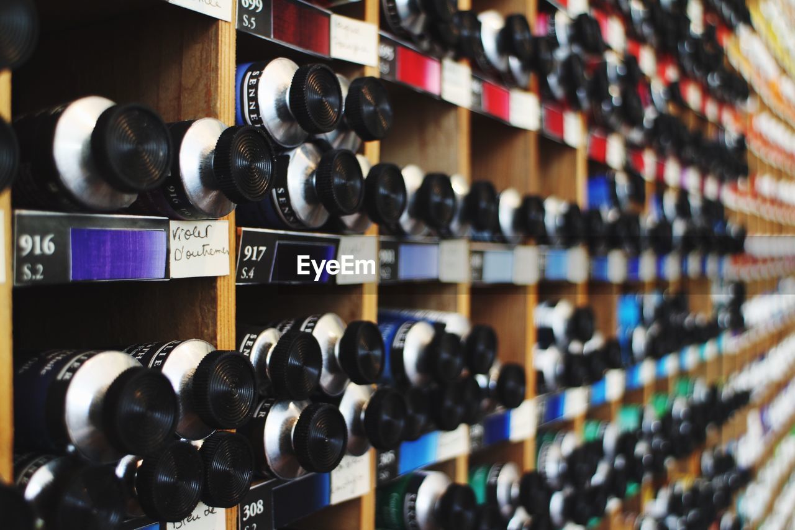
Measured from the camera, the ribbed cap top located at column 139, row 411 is 12 in away.
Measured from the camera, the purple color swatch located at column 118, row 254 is 13 in away.
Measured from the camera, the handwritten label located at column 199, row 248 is 14 in away.
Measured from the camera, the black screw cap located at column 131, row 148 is 12 in away.
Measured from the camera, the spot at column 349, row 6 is 17 in away.
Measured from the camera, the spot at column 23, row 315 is 16 in away.
